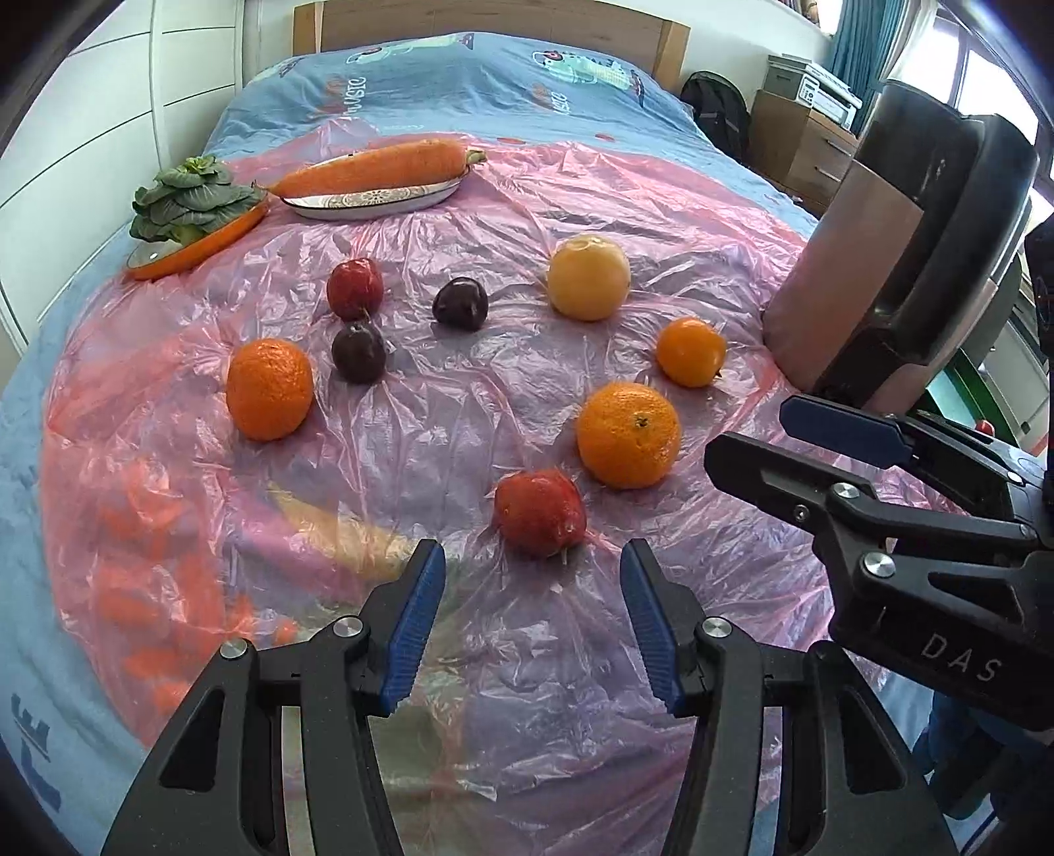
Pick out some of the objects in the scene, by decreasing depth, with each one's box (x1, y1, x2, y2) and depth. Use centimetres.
- orange carrot: [271, 139, 485, 198]; 29.8 cm
- white patterned plate: [281, 170, 468, 221]; 27.1 cm
- orange fruit: [547, 233, 630, 321]; 20.4 cm
- red fruit: [327, 258, 383, 321]; 19.2 cm
- orange fruit: [655, 317, 727, 388]; 19.2 cm
- orange fruit: [576, 382, 681, 489]; 15.1 cm
- orange fruit: [226, 339, 314, 442]; 13.9 cm
- red fruit: [494, 469, 586, 558]; 13.5 cm

